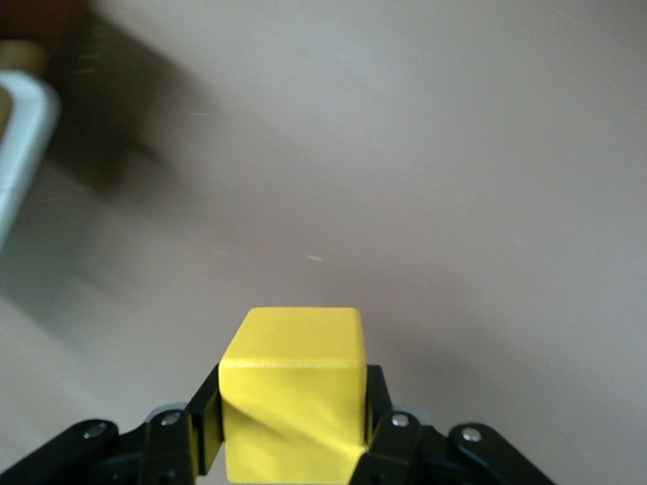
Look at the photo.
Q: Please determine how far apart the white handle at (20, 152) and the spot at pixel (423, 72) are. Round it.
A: It comes to 33 cm.
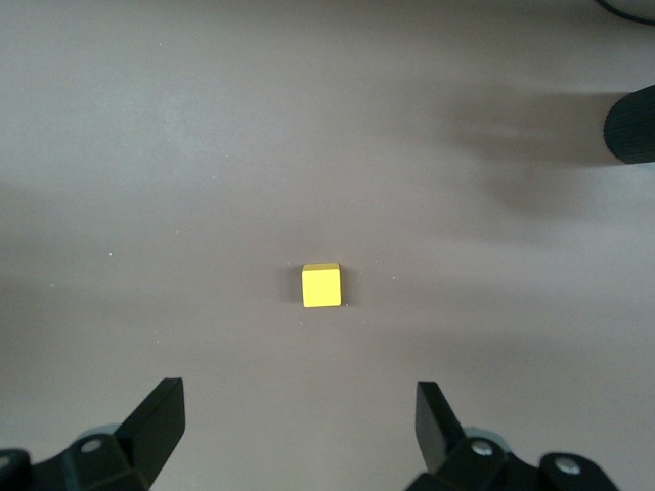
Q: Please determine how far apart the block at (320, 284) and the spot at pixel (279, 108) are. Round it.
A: It comes to 25 cm.
